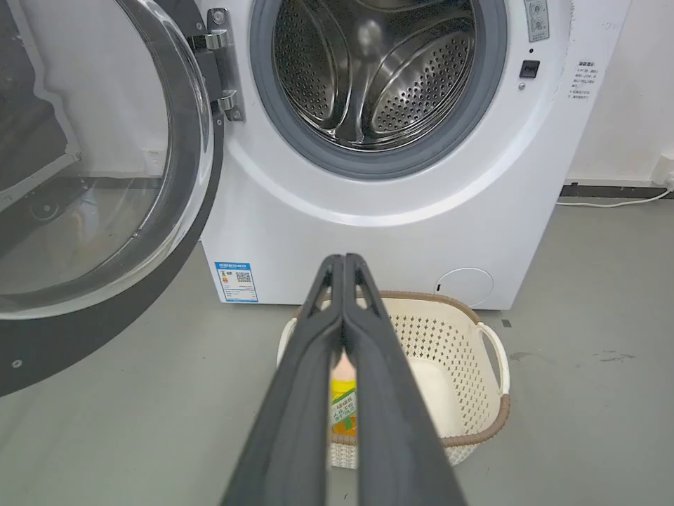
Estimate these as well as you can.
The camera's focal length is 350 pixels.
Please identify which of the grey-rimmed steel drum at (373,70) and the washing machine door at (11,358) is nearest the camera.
washing machine door
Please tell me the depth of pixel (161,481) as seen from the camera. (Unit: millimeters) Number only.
506
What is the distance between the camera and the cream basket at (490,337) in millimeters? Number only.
481
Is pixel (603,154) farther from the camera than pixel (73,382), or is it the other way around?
pixel (603,154)
